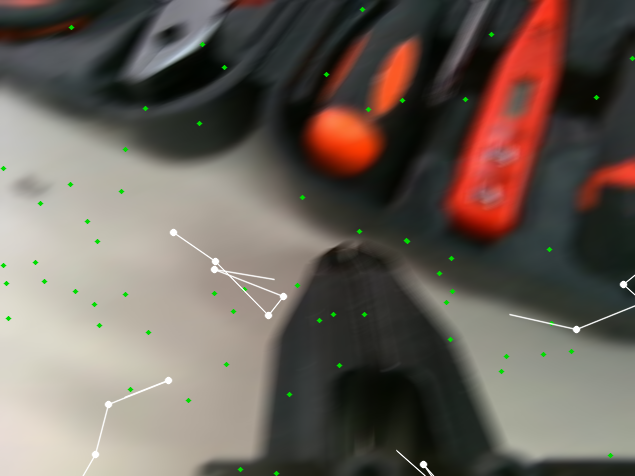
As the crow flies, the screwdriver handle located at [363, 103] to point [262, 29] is 4.2 cm.
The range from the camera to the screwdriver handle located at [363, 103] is 10.7 cm.
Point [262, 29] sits 11.9 cm from the camera.
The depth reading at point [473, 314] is 10.8 cm.
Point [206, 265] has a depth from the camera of 11.3 cm.
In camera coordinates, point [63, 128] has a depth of 13.5 cm.
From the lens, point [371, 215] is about 9.7 cm away.
